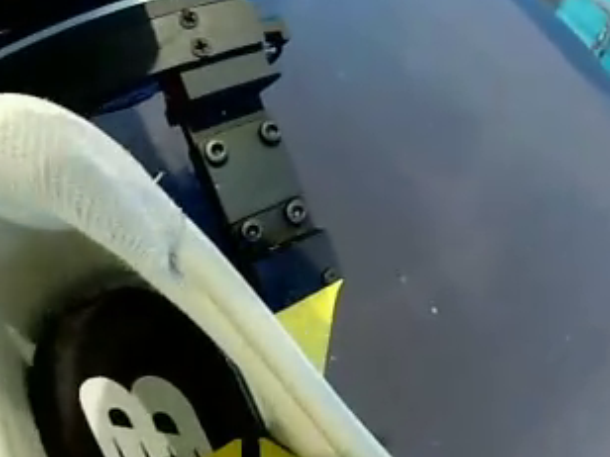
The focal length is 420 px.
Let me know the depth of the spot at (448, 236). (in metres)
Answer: 0.18
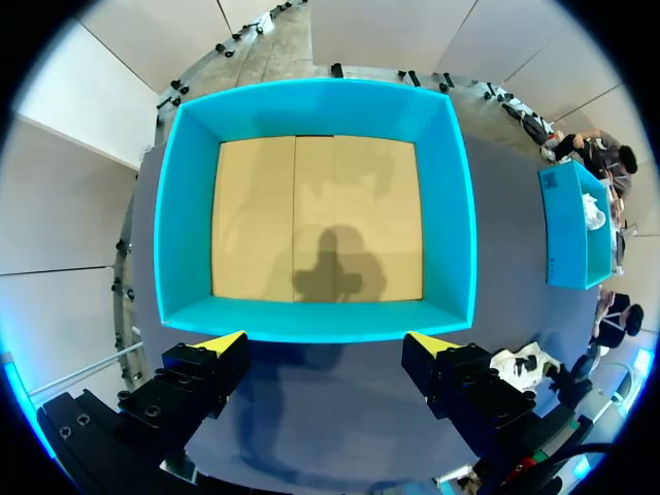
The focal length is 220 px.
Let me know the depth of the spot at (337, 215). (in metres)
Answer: 0.34
